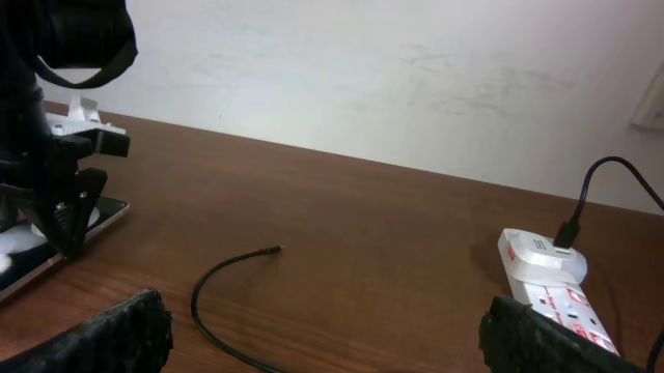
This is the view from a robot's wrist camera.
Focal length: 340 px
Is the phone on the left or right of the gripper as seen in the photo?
left
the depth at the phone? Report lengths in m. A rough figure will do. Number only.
0.29
